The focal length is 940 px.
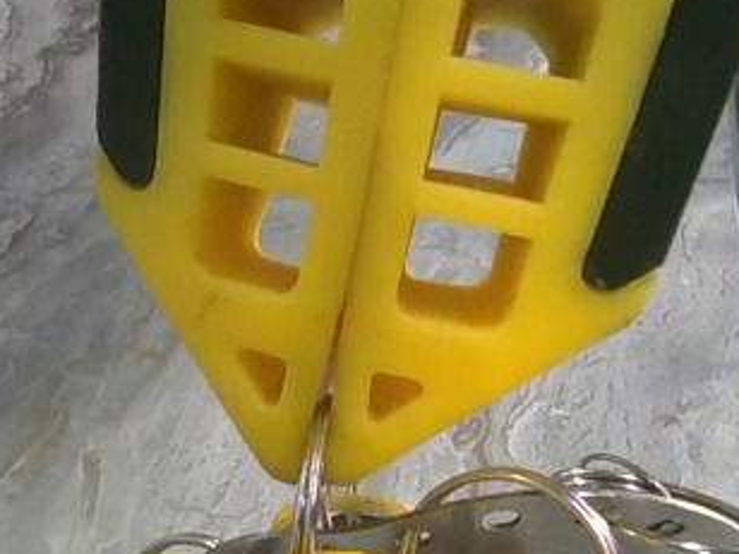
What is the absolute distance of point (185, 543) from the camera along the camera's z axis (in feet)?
0.89

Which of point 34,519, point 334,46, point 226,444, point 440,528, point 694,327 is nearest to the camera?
point 334,46

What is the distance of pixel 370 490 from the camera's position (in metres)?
0.29

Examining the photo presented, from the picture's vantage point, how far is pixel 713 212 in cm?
37.6

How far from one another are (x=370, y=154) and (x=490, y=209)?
11 millimetres

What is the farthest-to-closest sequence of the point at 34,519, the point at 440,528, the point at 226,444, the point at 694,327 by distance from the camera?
the point at 694,327
the point at 226,444
the point at 34,519
the point at 440,528

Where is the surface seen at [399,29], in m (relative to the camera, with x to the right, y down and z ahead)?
(0.002, -0.020, 0.076)

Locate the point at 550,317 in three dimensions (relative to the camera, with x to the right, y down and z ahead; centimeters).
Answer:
(1.5, 0.3, 8.5)

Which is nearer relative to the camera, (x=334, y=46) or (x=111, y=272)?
(x=334, y=46)

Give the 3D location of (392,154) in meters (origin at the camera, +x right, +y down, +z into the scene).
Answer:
(0.002, -0.010, 0.080)

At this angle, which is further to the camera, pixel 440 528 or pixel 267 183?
pixel 440 528

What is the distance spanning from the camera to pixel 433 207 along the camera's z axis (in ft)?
0.27

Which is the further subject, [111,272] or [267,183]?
[111,272]

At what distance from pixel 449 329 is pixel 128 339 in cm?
25.8

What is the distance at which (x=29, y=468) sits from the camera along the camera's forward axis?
0.29 metres

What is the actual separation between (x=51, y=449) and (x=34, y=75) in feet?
0.73

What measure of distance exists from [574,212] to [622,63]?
0.01m

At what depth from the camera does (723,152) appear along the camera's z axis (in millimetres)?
402

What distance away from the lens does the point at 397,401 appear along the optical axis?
92 millimetres

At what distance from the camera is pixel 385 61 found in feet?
0.25

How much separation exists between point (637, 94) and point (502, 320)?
22mm

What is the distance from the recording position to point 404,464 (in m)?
0.29
